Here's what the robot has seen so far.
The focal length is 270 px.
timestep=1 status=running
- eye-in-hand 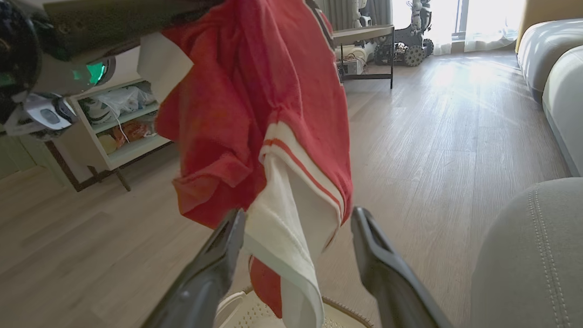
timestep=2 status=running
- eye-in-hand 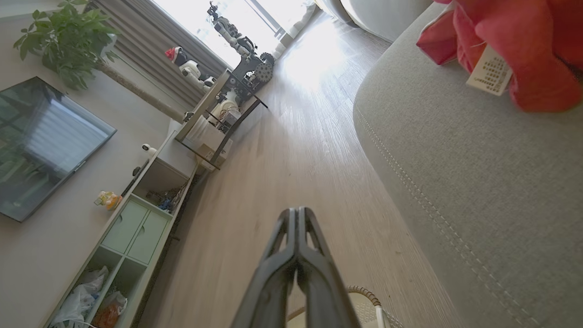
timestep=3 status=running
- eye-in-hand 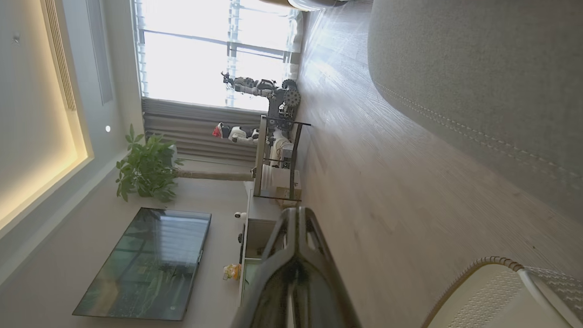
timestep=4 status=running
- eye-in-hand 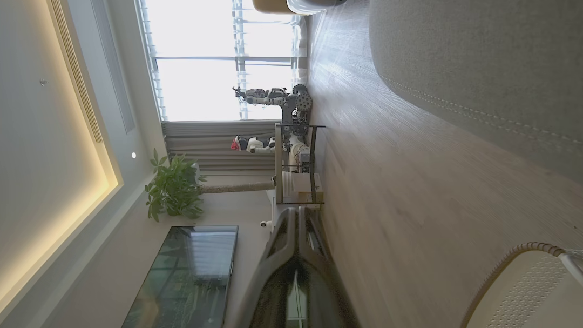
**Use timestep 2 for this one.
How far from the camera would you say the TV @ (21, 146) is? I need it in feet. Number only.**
6.4

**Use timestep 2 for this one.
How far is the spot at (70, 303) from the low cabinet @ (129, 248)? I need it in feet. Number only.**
1.2

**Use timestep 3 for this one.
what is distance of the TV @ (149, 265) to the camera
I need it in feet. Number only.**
7.9

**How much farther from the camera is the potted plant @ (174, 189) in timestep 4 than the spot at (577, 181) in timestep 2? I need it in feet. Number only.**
12.1

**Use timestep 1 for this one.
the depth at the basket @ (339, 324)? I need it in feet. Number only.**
1.5

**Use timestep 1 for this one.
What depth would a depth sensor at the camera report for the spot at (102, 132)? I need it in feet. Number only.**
4.6

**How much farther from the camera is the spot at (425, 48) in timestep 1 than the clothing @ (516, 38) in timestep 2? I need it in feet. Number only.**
9.2

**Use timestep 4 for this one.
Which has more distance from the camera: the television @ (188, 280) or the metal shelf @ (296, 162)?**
metal shelf

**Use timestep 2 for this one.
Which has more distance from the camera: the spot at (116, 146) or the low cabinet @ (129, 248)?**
spot at (116, 146)

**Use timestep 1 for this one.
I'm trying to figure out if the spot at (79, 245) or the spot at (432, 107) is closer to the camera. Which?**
spot at (79, 245)

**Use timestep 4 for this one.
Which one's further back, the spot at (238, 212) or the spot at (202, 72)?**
spot at (202, 72)

